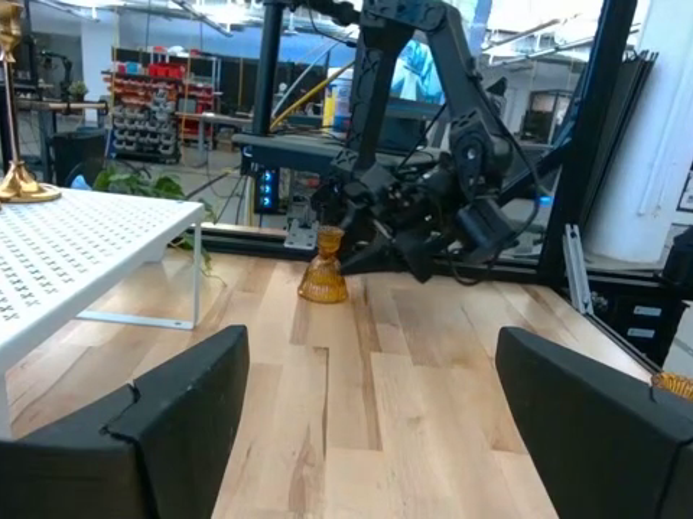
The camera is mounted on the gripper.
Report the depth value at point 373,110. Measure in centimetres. 62.7 centimetres
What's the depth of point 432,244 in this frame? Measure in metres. 0.594 metres
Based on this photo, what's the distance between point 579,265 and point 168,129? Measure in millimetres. 3247 millimetres
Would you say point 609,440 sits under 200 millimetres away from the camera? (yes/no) Yes
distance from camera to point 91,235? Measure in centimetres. 34.9 centimetres
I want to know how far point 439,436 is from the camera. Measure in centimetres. 40.1 centimetres
